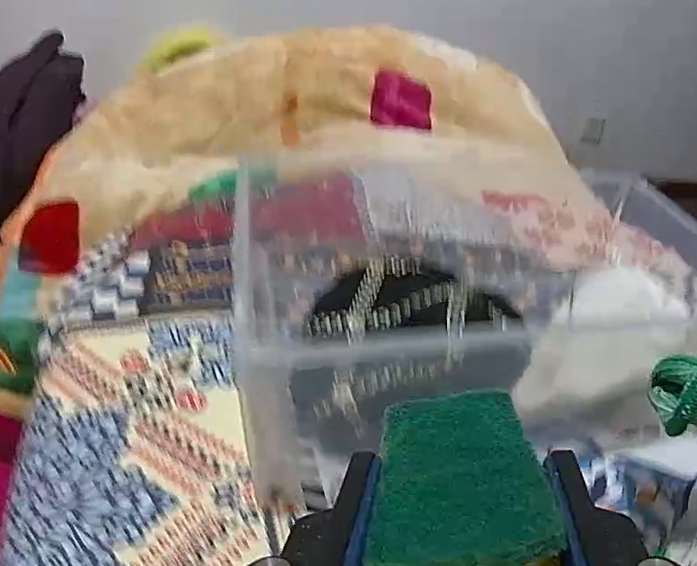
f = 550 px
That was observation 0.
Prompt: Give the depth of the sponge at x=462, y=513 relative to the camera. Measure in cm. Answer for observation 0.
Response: Depth: 9.0cm.

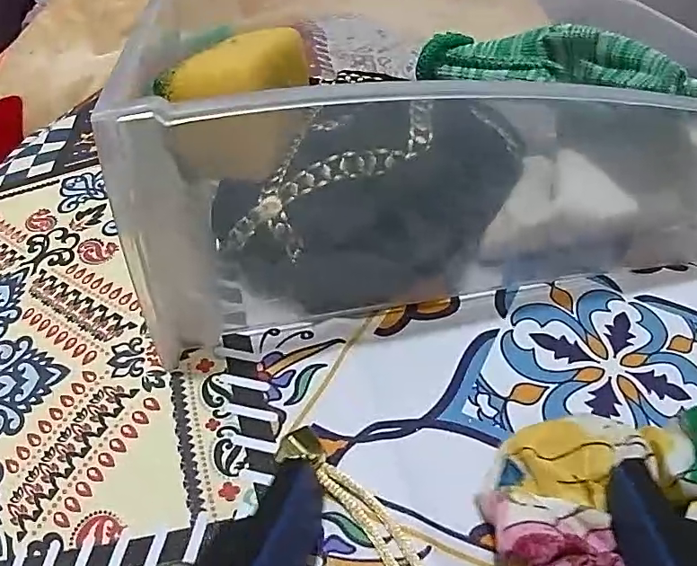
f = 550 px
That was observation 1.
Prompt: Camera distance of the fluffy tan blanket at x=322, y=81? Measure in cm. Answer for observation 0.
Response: 68.2cm, roughly.

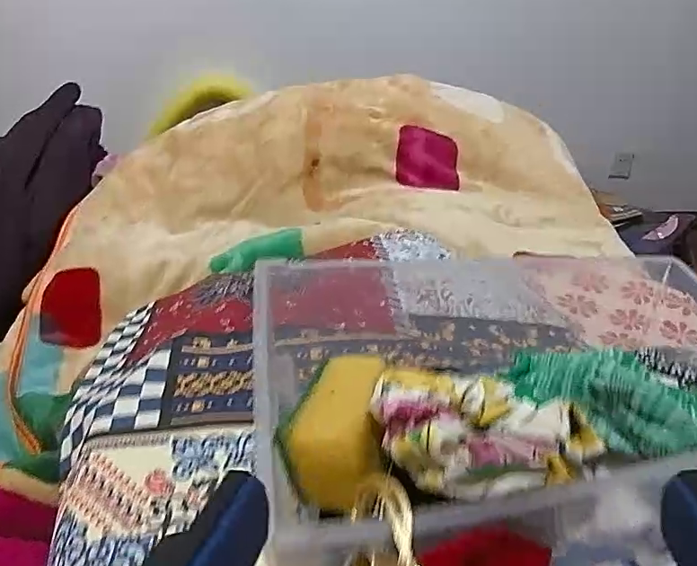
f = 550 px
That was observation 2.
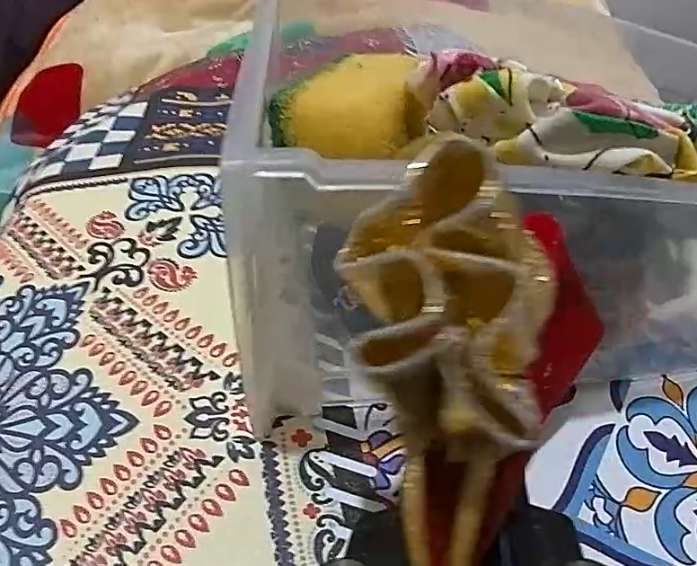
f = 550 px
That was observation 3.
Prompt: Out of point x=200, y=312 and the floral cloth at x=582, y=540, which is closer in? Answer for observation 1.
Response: Should be the floral cloth at x=582, y=540.

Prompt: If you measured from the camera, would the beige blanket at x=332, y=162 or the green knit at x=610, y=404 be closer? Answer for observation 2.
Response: The closer one is the green knit.

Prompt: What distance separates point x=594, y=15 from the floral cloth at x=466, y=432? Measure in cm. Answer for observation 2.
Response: 163.3cm or so.

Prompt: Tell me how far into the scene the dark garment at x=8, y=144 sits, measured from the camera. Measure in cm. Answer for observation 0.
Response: The dark garment at x=8, y=144 sits about 63.8cm away.

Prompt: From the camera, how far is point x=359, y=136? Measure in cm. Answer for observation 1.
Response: 12.1cm, roughly.

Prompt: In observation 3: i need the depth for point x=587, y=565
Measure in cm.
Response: Looks like 7.1cm.

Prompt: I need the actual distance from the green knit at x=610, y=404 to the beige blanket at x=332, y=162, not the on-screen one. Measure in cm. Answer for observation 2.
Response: My estimate is 52.1cm.

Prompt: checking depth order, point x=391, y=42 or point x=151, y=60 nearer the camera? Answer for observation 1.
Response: That would be point x=151, y=60.

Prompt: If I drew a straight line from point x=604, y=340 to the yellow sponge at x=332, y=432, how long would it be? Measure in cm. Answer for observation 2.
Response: It's about 21.9cm.

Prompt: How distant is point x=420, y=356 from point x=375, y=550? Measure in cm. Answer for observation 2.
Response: Roughly 18.8cm in a straight line.

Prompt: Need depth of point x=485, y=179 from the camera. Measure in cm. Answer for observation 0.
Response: Roughly 31.8cm from the viewpoint.

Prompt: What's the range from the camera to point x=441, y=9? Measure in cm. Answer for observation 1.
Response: Approximately 25.2cm.

